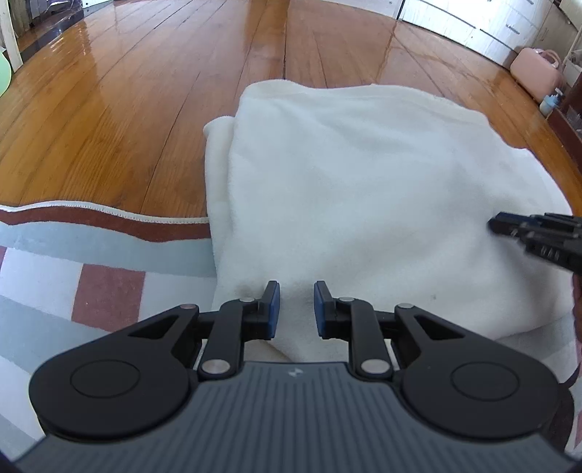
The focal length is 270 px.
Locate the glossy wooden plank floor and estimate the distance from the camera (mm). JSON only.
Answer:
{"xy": [145, 91], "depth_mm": 337}

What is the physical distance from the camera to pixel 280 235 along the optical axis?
0.18m

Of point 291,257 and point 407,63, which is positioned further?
point 407,63

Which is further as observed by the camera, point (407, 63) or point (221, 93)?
point (407, 63)

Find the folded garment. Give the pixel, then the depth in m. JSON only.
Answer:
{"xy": [363, 189], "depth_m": 0.207}

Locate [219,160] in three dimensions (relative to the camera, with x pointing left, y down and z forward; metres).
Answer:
(0.059, -0.057, 0.211)

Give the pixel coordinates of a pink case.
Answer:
[535, 73]

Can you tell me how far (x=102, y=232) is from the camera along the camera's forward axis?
0.21 meters

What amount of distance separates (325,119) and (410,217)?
0.411 feet

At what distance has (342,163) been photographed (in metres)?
0.22

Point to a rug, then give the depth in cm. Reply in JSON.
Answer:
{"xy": [91, 269], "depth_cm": 19.4}

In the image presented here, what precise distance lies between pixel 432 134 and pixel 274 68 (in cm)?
28.0

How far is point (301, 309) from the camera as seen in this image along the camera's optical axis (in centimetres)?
15.9

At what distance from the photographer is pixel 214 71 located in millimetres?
377

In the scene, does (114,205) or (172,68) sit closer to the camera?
(114,205)

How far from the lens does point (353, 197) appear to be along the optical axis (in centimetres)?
20.3

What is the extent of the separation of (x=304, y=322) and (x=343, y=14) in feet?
3.09

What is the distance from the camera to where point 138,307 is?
18.9cm

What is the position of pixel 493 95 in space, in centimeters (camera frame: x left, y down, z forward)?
(-60.0, -40.1, 56.7)

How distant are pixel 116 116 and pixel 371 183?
351 millimetres

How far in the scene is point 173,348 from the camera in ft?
0.23
